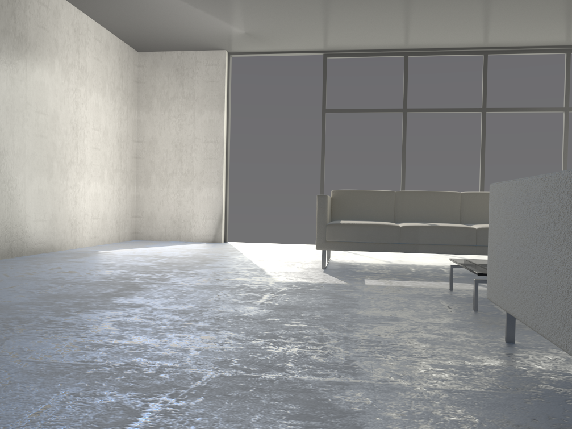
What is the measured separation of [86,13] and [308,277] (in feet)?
12.8

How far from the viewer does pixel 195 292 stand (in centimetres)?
280

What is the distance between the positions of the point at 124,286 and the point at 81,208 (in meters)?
2.78

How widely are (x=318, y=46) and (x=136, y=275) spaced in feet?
13.4

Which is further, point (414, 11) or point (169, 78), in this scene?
point (169, 78)

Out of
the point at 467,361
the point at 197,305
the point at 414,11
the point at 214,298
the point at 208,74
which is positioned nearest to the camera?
the point at 467,361

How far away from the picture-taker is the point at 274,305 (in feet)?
8.13

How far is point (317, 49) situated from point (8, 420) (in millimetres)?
5955

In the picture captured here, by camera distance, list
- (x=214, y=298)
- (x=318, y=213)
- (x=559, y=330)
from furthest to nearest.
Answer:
(x=318, y=213), (x=214, y=298), (x=559, y=330)

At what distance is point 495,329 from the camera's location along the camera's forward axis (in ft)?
6.86

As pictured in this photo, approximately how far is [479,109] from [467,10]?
152cm

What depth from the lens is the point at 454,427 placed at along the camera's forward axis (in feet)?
3.73

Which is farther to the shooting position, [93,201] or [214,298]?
[93,201]

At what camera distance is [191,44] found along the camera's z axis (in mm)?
6322

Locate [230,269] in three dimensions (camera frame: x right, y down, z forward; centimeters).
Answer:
(-43, 42, 389)

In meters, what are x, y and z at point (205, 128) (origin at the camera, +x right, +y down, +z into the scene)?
(-1.05, -1.12, 6.56)

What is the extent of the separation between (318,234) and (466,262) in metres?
1.34

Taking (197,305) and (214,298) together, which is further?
(214,298)

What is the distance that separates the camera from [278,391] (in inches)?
52.4

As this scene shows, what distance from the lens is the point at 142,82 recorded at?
668cm

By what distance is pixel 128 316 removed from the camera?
7.16 feet

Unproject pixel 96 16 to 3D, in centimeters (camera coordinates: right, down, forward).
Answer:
(-205, -214, 543)

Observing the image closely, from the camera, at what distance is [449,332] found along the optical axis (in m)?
2.02
